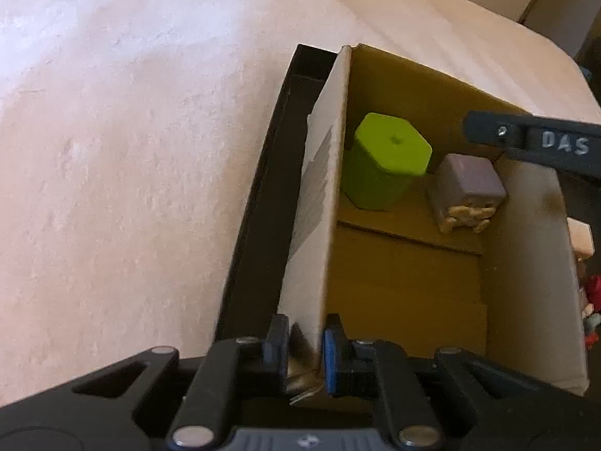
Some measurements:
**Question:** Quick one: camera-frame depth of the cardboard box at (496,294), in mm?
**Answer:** 253 mm

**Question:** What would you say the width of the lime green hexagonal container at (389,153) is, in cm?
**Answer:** 6.8 cm

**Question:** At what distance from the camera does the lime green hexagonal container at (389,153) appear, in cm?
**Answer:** 24.5 cm

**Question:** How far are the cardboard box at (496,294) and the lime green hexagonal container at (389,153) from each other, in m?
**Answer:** 0.128 m

